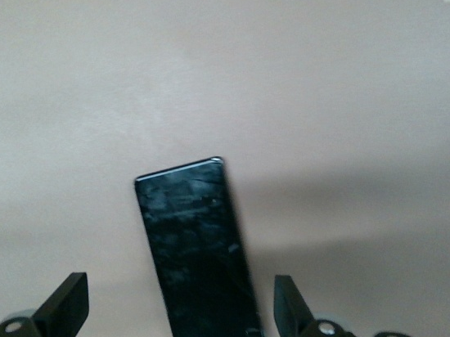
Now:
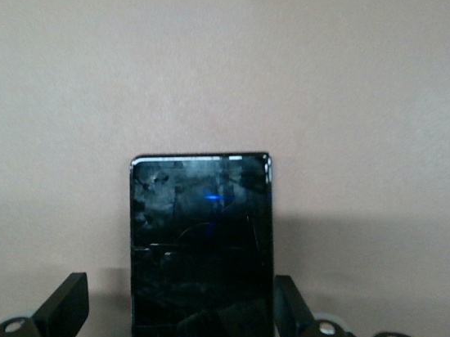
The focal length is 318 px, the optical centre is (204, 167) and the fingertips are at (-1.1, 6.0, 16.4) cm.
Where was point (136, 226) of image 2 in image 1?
[146, 222]
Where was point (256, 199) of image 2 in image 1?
[217, 188]
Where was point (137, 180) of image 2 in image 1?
[140, 193]
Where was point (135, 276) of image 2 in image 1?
[154, 255]
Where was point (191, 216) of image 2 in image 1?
[179, 208]
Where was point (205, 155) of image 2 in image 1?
[178, 167]
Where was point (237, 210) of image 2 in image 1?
[207, 198]
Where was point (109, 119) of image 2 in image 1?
[112, 156]
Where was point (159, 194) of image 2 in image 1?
[155, 198]
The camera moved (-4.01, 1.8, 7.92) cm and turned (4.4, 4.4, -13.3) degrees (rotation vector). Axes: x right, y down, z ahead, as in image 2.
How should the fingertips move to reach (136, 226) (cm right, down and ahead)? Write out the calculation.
Same point in image 1: (146, 222)
Lens distortion: small
Corrected for the turn = (146, 222) rotated by (-4.4, -4.4, 13.3) degrees = (105, 230)
Disparity in x = 105 − 136 = -31 px
Pixels from centre = 105 − 204 = -99 px
Depth = (focal length × move right − pixels from centre × move ahead) / disparity = (318 × (-4.01) − (-99) × 7.92) / (-31) = (-1275.18 − (-784.08)) / (-31) = -491.1 / (-31) = 15.8 cm
Right of the camera = (x − centre x) × depth / focal length = (136 − 204) × 15.8 / 318 = -3.4 cm
Down from the camera = (y − centre y) × depth / focal length = (226 − 167) × 15.8 / 318 = 2.9 cm
From the fingertips = (right, down, depth) − fingertips = (-3.4, 2.9, 15.8) − (-1.1, 6.0, 16.4) = (-2.3, -3.1, -0.6) cm
Would the fingertips close on that exact spot? no
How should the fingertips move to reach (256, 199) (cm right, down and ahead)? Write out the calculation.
Same point in image 1: (217, 188)
Lens distortion: small
Corrected for the turn = (217, 188) rotated by (-4.4, -4.4, 13.3) degrees = (185, 212)
Disparity in x = 185 − 256 = -71 px
Pixels from centre = 185 − 204 = -19 px
Depth = (focal length × move right − pixels from centre × move ahead) / disparity = (318 × (-4.01) − (-19) × 7.92) / (-71) = (-1275.18 − (-150.48)) / (-71) = -1124.7 / (-71) = 15.8 cm
Right of the camera = (x − centre x) × depth / focal length = (256 − 204) × 15.8 / 318 = 2.6 cm
Down from the camera = (y − centre y) × depth / focal length = (199 − 167) × 15.8 / 318 = 1.6 cm
From the fingertips = (right, down, depth) − fingertips = (2.6, 1.6, 15.8) − (-1.1, 6.0, 16.4) = (3.7, -4.4, -0.6) cm
Would the fingertips close on that exact spot? no
